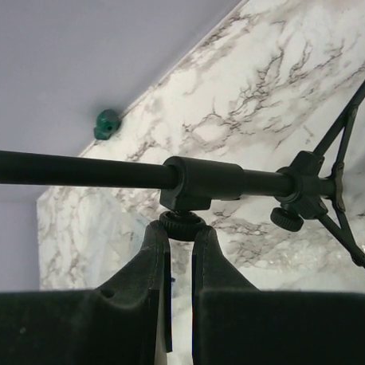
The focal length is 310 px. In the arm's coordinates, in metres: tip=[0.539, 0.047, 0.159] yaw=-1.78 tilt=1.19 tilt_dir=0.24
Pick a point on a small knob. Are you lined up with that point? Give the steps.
Small knob: at (181, 224)
Going straight down, the gripper lands at: (289, 232)
Offset right in the image: about 0.009 m (as if seen from straight overhead; perspective puts the point's pixel left of the landing spot)
Offset up in the image: about 0.005 m
Image right, in the arm's axes = (cos(yaw), sin(yaw)) = (cos(-1.78), sin(-1.78)) = (-0.208, -0.978)
Image up, in the arm's axes = (-sin(yaw), cos(yaw)) = (0.978, -0.208)
Move = offset right * image right + offset up * image up = 0.009 * (-0.208, -0.978) + 0.005 * (0.978, -0.208) = (0.003, -0.010) m
New position = tip + move = (0.539, 0.047) + (0.003, -0.010) = (0.542, 0.037) m
Length of the move = sqrt(0.003^2 + (-0.010)^2) = 0.010 m
Lined up (within 0.02 m)? 0.010 < 0.02, so yes
